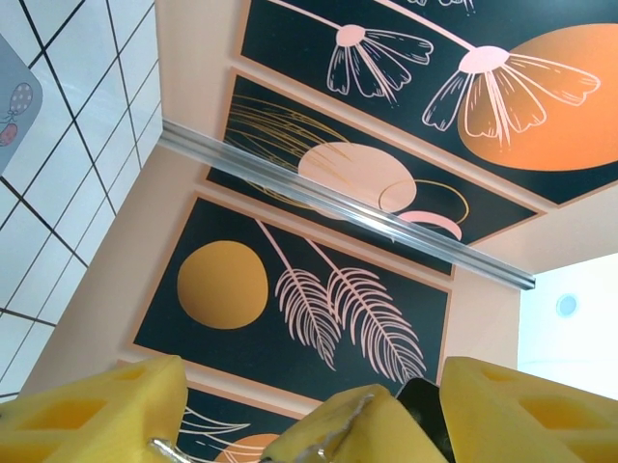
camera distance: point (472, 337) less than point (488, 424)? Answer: no
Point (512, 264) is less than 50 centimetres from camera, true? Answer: no
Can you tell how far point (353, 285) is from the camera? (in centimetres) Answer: 83.1
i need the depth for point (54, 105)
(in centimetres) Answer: 36.0
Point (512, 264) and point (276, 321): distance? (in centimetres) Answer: 59.9
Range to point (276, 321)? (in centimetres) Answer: 75.8
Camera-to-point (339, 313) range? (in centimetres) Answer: 80.2
